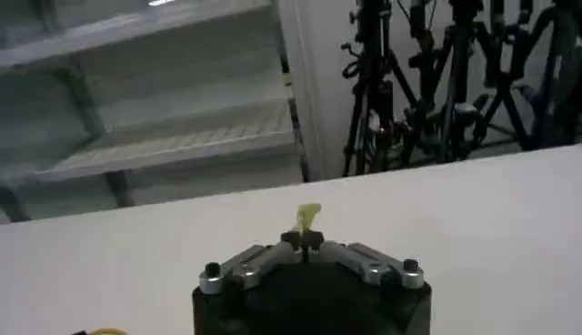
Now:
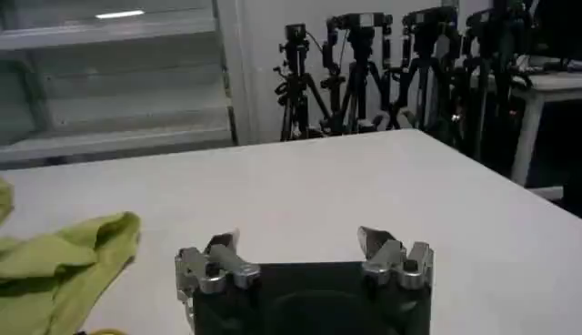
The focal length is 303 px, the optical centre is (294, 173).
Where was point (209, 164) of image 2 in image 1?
[278, 221]
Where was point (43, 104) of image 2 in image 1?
[92, 110]
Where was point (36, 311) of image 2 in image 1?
out of view
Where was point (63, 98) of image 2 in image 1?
[112, 102]
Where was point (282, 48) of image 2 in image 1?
[353, 18]
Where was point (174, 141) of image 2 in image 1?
[227, 149]
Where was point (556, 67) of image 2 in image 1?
out of view
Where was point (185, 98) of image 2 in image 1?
[238, 91]
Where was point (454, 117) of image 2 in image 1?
out of view
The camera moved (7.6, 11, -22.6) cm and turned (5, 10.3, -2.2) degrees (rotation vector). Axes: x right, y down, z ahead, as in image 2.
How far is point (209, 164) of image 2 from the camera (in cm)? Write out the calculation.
Match in image 1: (278, 221)
Lens distortion: small
With the camera's turn undone = (278, 221) rotated by (-5, -10.3, 2.2) degrees = (219, 249)
Parallax in y = 249 − 164 = 85 px
Pixels from centre = 249 − 173 = 76 px
Depth = (focal length × move down − pixels from centre × move ahead) / parallax = (303 × 11 − 76 × (-22.6)) / 85 = (3333 − (-1717.6)) / 85 = 5050.6 / 85 = 59.4 cm
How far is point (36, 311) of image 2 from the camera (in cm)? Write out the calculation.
Match in image 1: out of view, so can't triangulate
Estimated depth ≈ 26.7 cm
